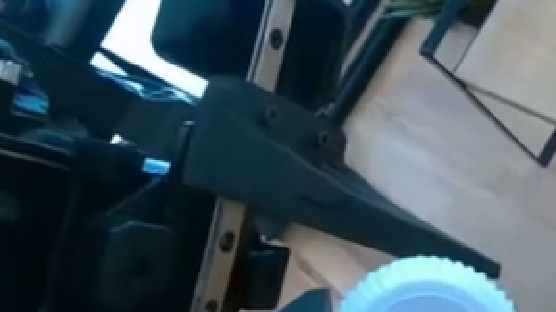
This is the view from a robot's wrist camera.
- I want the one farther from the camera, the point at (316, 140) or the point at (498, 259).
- the point at (498, 259)
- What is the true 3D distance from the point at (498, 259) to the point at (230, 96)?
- 0.352 meters
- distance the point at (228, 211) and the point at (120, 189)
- 0.031 meters
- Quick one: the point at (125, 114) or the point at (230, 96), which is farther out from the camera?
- the point at (125, 114)
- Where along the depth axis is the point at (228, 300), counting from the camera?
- 0.171 meters
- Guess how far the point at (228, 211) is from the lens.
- 0.163 meters
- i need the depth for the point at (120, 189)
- 0.172 meters
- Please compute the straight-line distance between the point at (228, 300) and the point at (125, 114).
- 0.061 meters
